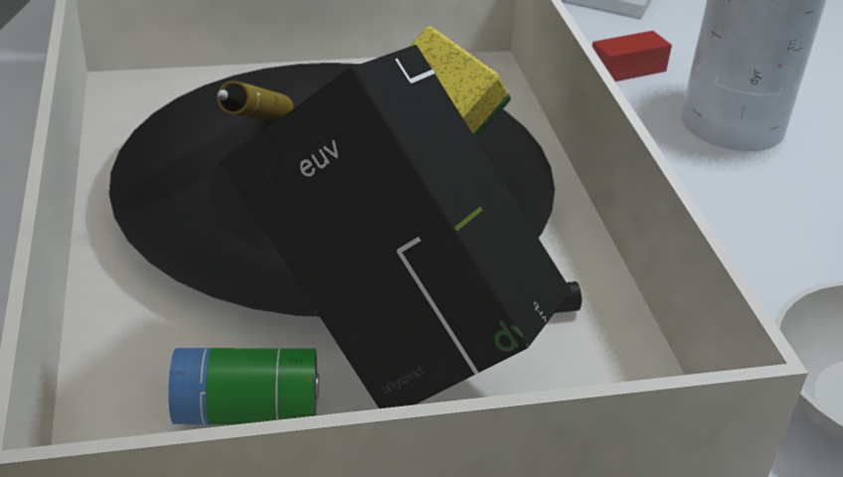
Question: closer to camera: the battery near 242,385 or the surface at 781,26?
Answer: That's the battery near 242,385.

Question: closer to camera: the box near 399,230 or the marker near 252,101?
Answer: That's the box.

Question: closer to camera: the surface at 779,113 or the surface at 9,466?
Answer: That's the surface at 9,466.

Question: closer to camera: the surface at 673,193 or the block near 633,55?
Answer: That's the surface at 673,193.

